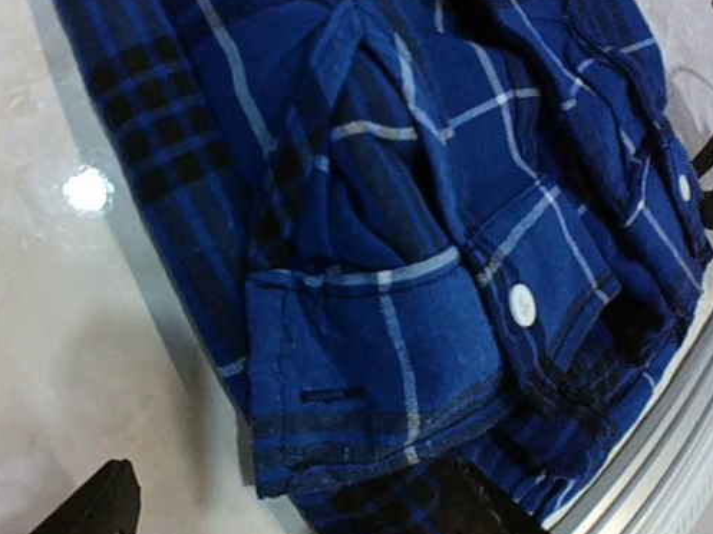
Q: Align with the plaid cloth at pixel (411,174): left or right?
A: Right, judging by the image.
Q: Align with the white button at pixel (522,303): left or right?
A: Right, judging by the image.
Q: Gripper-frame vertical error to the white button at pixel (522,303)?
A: Estimate: 0.016 metres up.
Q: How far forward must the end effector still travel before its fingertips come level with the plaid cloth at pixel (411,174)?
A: About 0.049 metres along the axis.
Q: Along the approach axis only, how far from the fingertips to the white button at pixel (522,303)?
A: Looks like 0.046 metres.
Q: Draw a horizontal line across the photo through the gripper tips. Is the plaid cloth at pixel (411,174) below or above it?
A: The plaid cloth at pixel (411,174) appears above the gripper tips in the photo.
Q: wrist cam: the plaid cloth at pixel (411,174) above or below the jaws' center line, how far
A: 0.052 metres up in the wrist view.
